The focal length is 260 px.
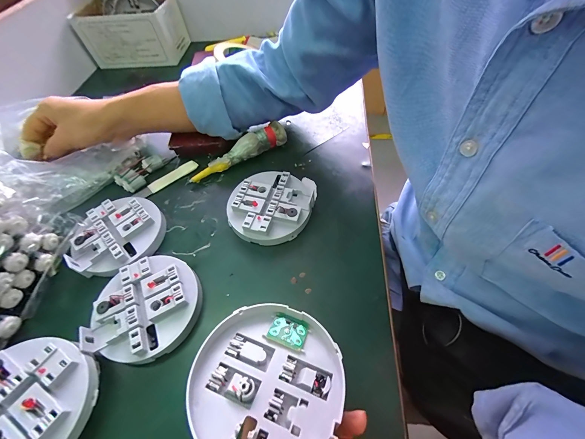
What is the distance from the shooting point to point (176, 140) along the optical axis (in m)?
0.379

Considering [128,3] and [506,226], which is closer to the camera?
[506,226]

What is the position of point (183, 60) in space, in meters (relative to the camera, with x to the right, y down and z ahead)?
(-0.254, -0.371, 0.605)

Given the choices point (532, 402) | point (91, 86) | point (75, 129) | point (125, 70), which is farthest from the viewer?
point (125, 70)

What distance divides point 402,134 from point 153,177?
0.338 metres

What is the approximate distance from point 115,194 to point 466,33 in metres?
0.444

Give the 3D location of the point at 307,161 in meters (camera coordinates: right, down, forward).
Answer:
(0.021, -0.085, 0.377)

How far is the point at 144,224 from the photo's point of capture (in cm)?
31.0

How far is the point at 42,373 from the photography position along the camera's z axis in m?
0.210

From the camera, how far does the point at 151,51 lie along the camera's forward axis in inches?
20.89

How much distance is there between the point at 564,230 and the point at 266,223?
0.775 feet

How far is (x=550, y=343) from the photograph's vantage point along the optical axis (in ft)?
0.762

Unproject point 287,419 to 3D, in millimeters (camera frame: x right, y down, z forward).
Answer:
(-3, 134, 173)

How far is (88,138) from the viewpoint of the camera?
349 millimetres

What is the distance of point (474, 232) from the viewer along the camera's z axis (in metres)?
0.199

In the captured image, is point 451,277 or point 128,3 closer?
point 451,277

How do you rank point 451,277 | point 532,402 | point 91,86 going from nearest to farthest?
point 532,402 < point 451,277 < point 91,86

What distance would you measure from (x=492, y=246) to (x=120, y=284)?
0.336 metres

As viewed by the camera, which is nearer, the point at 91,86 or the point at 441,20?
the point at 441,20

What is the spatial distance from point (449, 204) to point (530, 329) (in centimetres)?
15.0

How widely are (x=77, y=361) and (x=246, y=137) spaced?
0.301m

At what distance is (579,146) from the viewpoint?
130mm

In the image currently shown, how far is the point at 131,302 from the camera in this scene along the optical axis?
0.834ft
